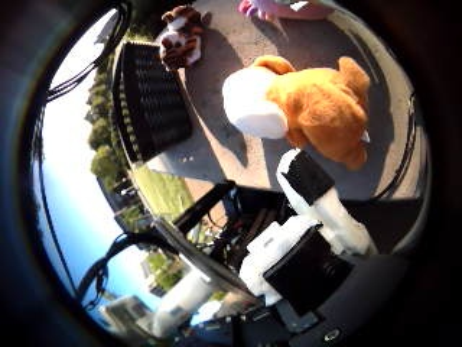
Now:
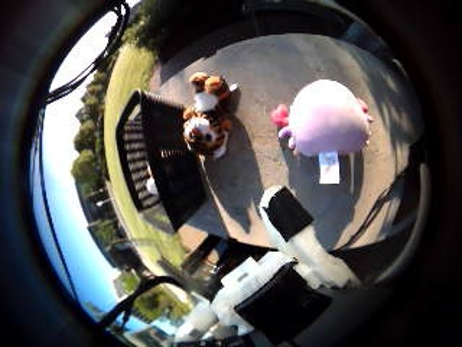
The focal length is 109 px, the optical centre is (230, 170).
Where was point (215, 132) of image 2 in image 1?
[185, 37]
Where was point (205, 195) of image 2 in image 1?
[192, 127]
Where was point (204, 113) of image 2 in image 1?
[174, 31]
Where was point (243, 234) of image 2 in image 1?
[241, 171]
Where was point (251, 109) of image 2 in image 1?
[223, 17]
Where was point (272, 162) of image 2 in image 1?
[253, 46]
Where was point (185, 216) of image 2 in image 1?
[159, 137]
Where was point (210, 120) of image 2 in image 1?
[179, 33]
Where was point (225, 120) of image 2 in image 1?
[195, 28]
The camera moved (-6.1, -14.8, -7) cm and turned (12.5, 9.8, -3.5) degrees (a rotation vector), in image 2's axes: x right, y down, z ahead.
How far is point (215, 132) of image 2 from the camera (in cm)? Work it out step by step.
Same point in image 1: (185, 37)
Lens distortion: too large to triangulate
Depth ≈ 20.7 cm
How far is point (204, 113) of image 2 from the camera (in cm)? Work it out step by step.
Same point in image 1: (174, 31)
Lens distortion: too large to triangulate
Depth ≈ 20.2 cm
